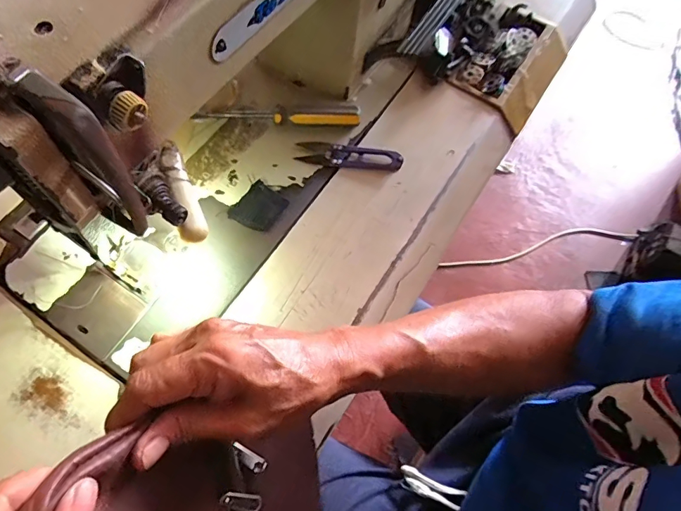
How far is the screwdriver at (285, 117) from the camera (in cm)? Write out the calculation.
Edge pixels: (191, 116), (360, 116)
Physical size across the line of sight ≈ 16.6 cm
Size in the image = 360 − 191 = 169 px
Focal length ≈ 440 px
Distance from the camera = focal length × physical size / size in the image = 440 × 16.6 / 169 = 43.2 cm
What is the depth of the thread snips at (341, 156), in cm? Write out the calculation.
Edge pixels: (297, 146), (404, 158)
Physical size across the line of sight ≈ 10.3 cm
Size in the image = √((404 − 297)² + (158 − 146)²) = 108 px
Distance from the camera = focal length × physical size / size in the image = 440 × 10.3 / 108 = 42.0 cm
